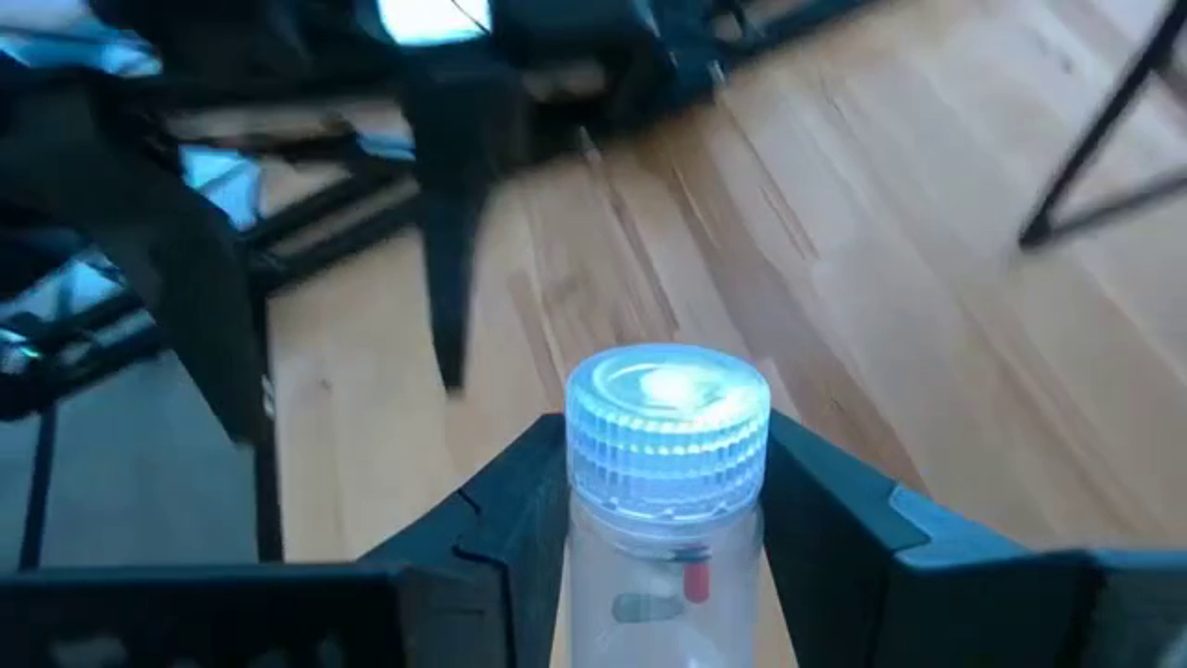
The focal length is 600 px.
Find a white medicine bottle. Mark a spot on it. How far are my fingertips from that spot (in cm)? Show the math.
Where the fingertips would meet: at (662, 437), depth ≈ 10.9 cm
White medicine bottle: at (670, 446), depth ≈ 8.2 cm
Forward = object depth - fingertip depth = 8.2 - 10.9 = -2.7 cm
Right of the fingertips ≈ -0.1 cm
Down from the fingertips ≈ -0.3 cm
Total distance = √(forward² + right² + down²) = √((-2.7)² + (-0.1)² + (-0.3)²) = 2.7 cm
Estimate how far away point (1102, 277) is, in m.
0.330
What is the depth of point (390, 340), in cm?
45.9
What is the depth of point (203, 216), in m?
0.136
